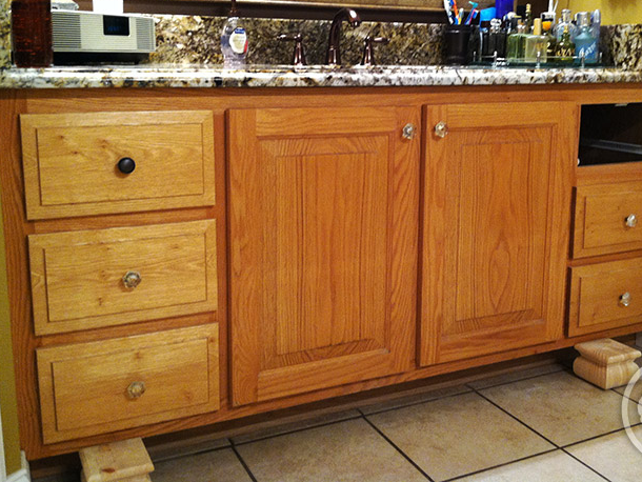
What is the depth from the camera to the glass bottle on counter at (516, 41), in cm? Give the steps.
Opposite edges: (518, 19), (513, 63)
Actual span parallel to the image plane ≈ 13.4 cm
Span in pixels = √((518 − 513)² + (63 − 19)²) = 44 px
Focal length ≈ 760 px
Depth = focal length × actual span ÷ span in pixels = 760 × 13.4 ÷ 44 = 231.5 cm
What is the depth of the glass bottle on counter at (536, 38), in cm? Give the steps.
Opposite edges: (537, 18), (535, 64)
Actual span parallel to the image plane ≈ 13.9 cm
Span in pixels = √((537 − 535)² + (64 − 18)²) = 46 px
Depth = focal length × actual span ÷ span in pixels = 760 × 13.9 ÷ 46 = 229.7 cm
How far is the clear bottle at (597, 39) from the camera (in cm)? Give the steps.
Opposite edges: (596, 9), (596, 63)
Actual span parallel to the image plane ≈ 16.7 cm
Span in pixels = 63 − 9 = 54 px
Depth = focal length × actual span ÷ span in pixels = 760 × 16.7 ÷ 54 = 235.0 cm
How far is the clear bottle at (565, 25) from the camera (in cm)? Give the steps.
Opposite edges: (567, 9), (560, 41)
Actual span parallel to the image plane ≈ 10.2 cm
Span in pixels = √((567 − 560)² + (41 − 9)²) = 33 px
Depth = focal length × actual span ÷ span in pixels = 760 × 10.2 ÷ 33 = 234.9 cm
